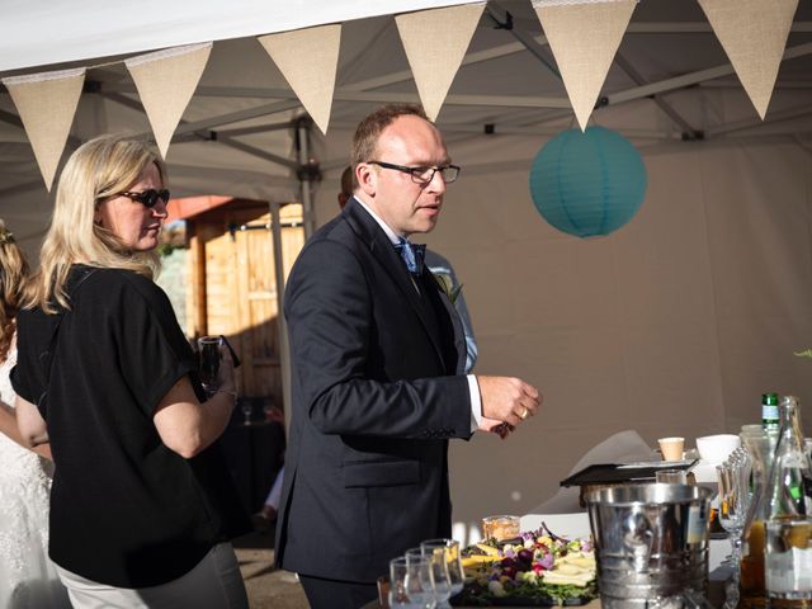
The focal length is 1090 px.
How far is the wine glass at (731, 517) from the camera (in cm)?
172.8
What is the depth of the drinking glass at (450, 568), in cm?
131.7
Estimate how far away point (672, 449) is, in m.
2.797
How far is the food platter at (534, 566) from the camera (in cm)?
165.6
